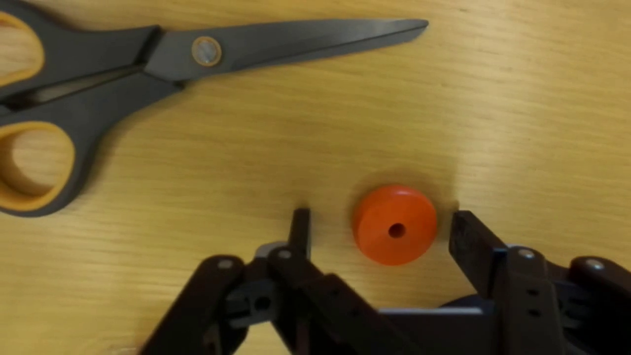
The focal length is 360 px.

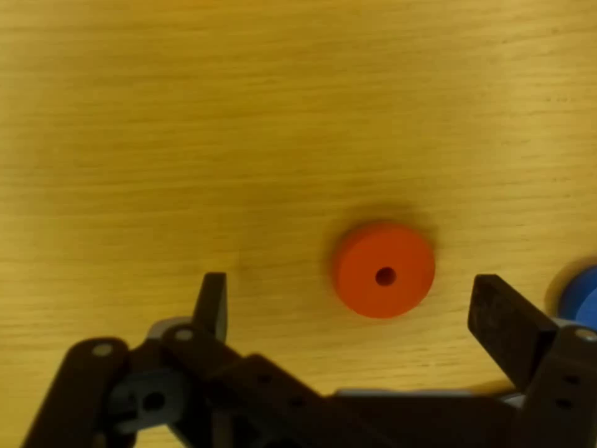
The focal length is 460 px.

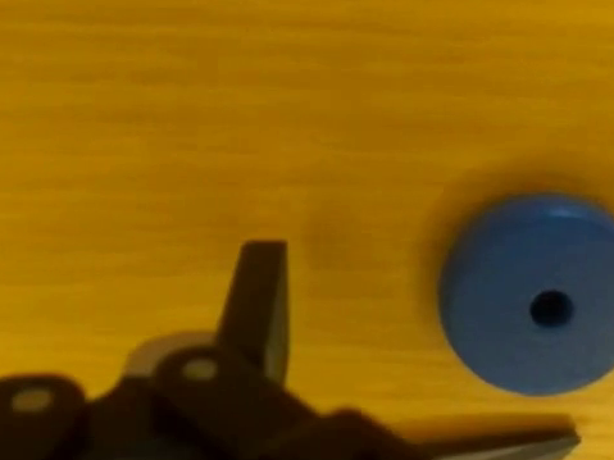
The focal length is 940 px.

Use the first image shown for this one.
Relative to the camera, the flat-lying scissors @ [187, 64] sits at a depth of 13.0 centimeters.
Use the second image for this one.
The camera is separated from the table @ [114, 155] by 15.2 centimeters.
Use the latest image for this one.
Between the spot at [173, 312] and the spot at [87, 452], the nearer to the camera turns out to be the spot at [87, 452].
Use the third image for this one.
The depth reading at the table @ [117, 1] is 15.5 centimeters.
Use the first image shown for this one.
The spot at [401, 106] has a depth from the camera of 14.9 centimeters.
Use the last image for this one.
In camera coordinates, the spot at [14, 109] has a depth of 16.3 centimeters.
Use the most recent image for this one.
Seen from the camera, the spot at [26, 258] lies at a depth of 17.4 centimeters.
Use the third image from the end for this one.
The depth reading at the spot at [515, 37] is 14.3 centimeters.
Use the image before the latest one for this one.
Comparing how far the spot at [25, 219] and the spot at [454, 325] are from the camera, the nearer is the spot at [25, 219].
